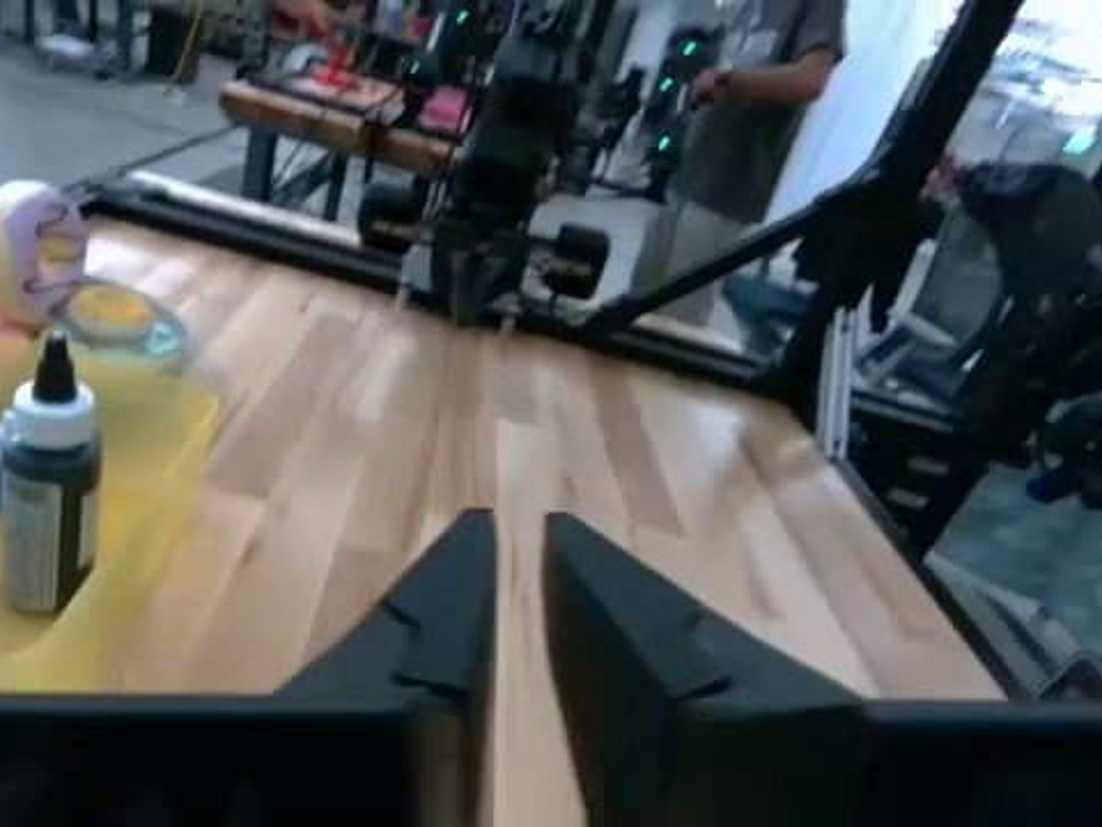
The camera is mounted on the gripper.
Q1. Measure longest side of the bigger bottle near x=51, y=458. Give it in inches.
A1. around 4.3 in

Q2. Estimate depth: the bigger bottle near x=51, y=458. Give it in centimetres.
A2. around 27.4 cm

